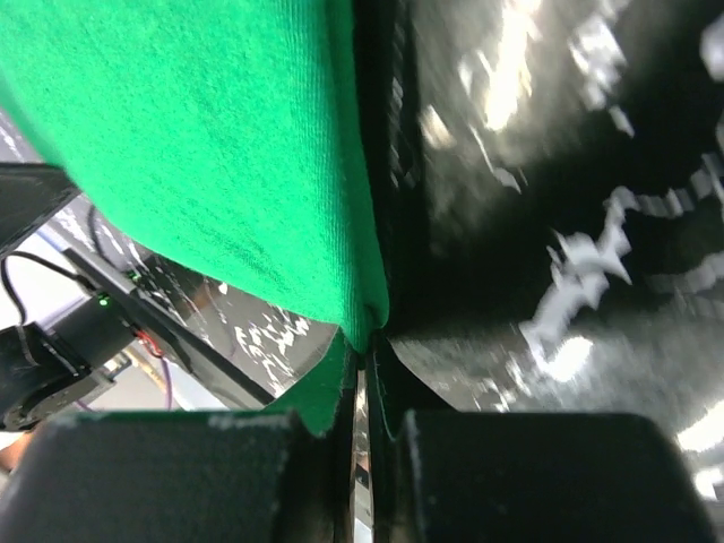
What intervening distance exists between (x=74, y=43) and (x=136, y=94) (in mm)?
27

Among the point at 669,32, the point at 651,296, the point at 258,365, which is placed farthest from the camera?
the point at 258,365

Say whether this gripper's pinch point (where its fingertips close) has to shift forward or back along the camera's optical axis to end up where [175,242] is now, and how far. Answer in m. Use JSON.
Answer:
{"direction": "forward", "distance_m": 0.030}

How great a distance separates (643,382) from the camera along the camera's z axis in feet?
0.29

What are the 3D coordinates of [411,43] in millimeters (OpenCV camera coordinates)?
(7, -39, 74)

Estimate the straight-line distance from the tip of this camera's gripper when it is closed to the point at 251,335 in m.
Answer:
0.12

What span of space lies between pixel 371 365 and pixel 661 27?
8.2 centimetres

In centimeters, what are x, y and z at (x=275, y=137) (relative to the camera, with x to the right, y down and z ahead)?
(-2.0, -3.0, 9.5)

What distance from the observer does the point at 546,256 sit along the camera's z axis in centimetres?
8.5

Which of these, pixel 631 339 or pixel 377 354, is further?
pixel 377 354

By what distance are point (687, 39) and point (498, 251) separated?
0.05 meters

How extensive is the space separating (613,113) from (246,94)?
0.07m

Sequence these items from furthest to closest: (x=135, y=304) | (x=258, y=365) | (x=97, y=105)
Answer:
1. (x=135, y=304)
2. (x=258, y=365)
3. (x=97, y=105)

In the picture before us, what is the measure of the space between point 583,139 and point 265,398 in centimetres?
33.2

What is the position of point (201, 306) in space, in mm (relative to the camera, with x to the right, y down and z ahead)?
(-105, 19, 282)

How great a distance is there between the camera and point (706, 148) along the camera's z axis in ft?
0.19

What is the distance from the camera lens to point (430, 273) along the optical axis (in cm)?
11.1

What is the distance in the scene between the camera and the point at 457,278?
0.11m

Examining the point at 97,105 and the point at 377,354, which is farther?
the point at 97,105

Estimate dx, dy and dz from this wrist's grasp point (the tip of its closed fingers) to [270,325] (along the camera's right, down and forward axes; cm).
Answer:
(-4.5, 0.5, 6.9)

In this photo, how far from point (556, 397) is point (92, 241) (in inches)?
15.90

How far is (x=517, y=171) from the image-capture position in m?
0.08

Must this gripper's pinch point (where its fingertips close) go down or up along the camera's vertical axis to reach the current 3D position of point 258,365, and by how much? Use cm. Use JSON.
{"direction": "down", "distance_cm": 3.9}

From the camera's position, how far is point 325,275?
117mm

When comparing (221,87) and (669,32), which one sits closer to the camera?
(669,32)

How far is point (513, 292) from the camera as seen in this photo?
0.10 meters

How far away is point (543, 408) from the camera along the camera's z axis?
0.387ft
